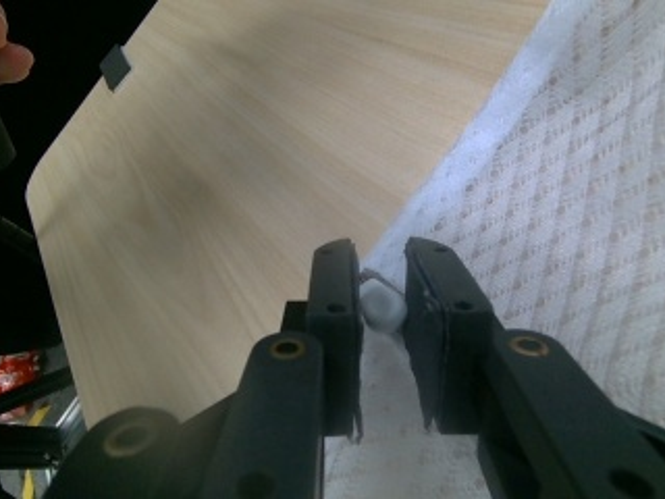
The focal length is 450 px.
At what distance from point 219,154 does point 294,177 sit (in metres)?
0.053

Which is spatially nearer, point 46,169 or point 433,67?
point 433,67

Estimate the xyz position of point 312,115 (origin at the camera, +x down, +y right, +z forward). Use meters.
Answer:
(-0.053, -0.008, 0.177)

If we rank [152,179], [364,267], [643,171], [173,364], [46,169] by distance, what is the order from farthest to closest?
1. [46,169]
2. [152,179]
3. [173,364]
4. [364,267]
5. [643,171]

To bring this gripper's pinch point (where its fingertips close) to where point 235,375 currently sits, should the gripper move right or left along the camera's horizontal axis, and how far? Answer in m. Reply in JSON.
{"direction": "left", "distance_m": 0.043}

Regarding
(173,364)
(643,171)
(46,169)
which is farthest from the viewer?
(46,169)

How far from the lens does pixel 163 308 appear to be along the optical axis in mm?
188

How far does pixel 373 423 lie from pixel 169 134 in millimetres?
191

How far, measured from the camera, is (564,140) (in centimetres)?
11.5

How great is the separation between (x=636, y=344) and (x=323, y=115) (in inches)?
5.00

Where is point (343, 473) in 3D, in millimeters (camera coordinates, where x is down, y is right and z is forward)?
(58, 3, 117)

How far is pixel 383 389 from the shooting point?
0.343ft

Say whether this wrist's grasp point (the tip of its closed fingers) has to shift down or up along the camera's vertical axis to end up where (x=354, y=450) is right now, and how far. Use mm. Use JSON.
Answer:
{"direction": "down", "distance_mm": 46}

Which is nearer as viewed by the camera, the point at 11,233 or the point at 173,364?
the point at 173,364

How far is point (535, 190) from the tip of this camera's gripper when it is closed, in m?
0.047

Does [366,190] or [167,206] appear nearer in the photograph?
[366,190]

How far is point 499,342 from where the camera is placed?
0.067 metres

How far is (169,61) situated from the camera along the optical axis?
0.901 ft

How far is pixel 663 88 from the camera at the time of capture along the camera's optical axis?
0.098 metres

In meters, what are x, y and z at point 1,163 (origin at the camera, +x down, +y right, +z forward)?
(-0.032, -0.124, 0.170)

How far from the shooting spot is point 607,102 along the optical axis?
0.109 m

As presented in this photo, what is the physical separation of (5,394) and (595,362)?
1.422 metres

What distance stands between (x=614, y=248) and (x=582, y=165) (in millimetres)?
23

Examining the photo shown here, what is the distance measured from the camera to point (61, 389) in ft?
3.918

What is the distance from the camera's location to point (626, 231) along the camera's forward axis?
0.324 feet

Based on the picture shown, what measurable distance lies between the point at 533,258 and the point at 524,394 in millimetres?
61

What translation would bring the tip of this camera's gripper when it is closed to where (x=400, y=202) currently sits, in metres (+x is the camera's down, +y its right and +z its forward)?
(-0.021, 0.010, 0.026)
